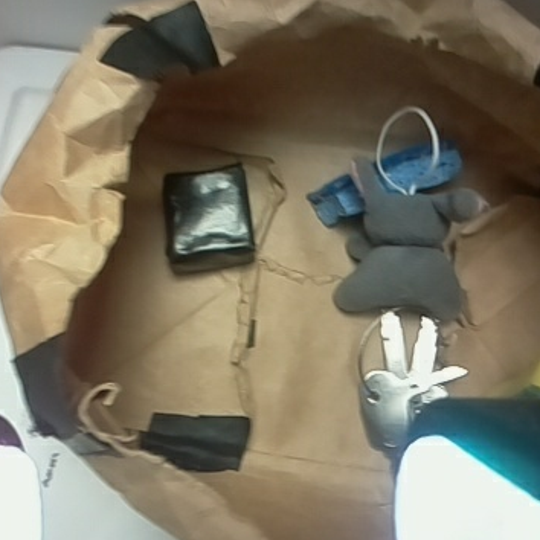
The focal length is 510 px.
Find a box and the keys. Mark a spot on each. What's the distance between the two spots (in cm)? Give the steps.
Box: at (206, 215), depth ≈ 23.8 cm
Keys: at (403, 382), depth ≈ 24.5 cm
Gap across the image ≈ 12.6 cm
Depth gap = 24.5 - 23.8 = 0.7 cm
Straight-line distance = sqrt(gap across the image^2 + depth gap^2) = sqrt(12.6^2 + 0.7^2) = 12.6 cm
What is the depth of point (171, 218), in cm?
23.9
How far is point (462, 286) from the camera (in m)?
0.256
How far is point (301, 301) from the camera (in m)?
0.258
